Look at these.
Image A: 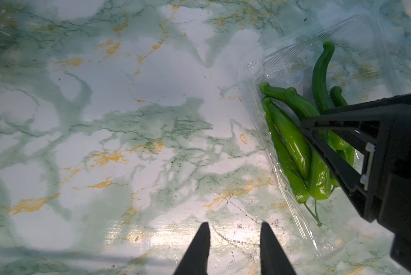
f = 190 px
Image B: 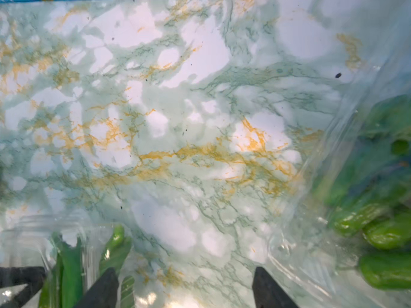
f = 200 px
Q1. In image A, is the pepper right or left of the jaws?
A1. right

